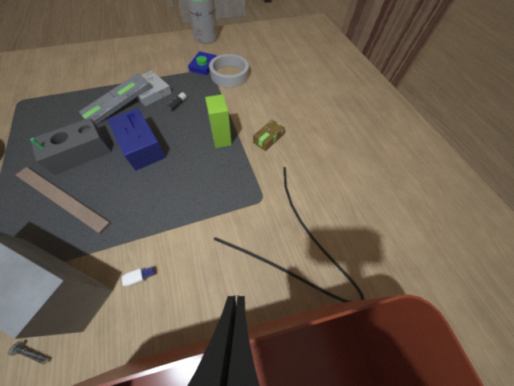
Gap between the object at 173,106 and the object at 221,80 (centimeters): 8.3
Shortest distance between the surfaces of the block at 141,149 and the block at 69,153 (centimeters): 2.3
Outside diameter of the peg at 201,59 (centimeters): 2.4
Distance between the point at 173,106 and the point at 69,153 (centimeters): 20.5
